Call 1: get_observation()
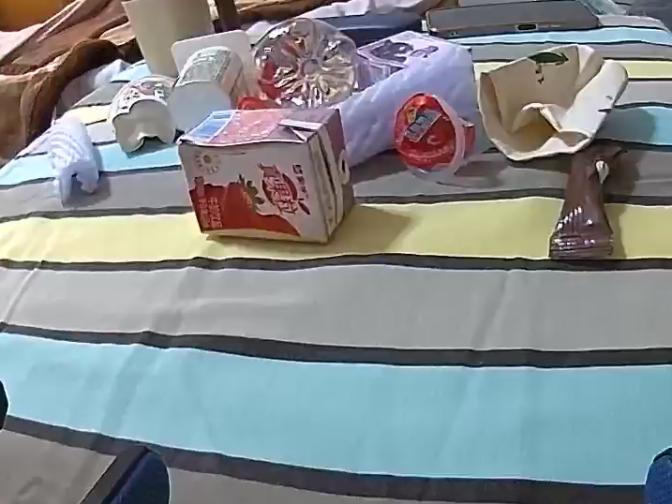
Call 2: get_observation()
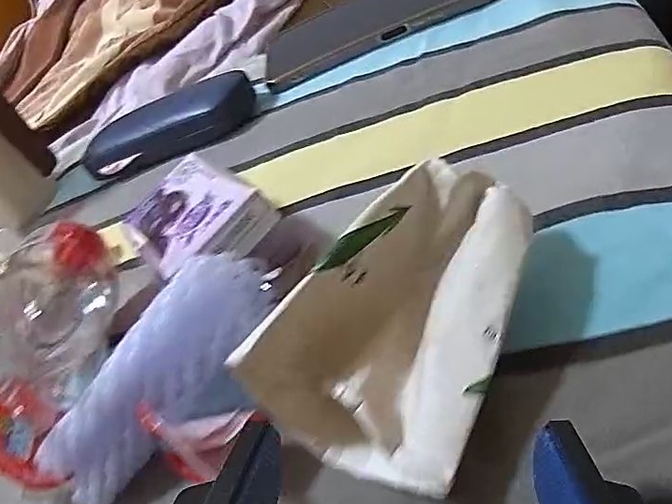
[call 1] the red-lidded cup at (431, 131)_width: 41 mm.
